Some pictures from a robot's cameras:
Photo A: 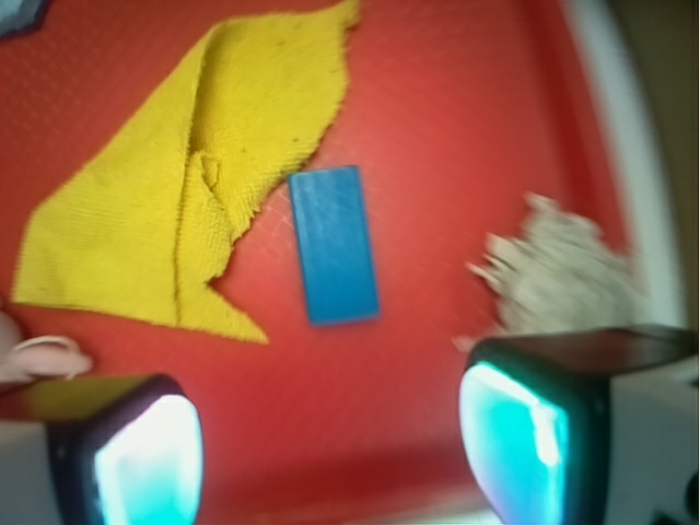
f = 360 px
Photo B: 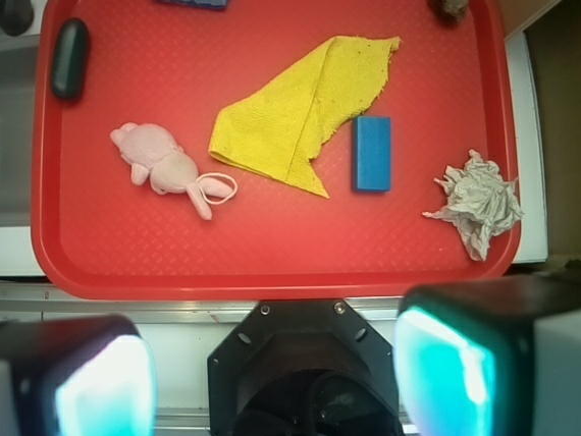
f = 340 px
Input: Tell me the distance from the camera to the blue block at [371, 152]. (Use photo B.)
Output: 27.7 cm
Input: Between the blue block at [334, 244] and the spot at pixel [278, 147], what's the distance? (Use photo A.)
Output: 4.8 cm
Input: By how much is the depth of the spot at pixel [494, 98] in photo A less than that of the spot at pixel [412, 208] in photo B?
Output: 13.1 cm
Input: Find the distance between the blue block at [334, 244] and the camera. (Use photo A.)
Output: 14.5 cm
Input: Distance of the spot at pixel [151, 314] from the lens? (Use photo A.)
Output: 15.1 cm
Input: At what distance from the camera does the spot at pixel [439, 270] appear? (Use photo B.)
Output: 29.3 cm
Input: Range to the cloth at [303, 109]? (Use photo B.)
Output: 26.8 cm
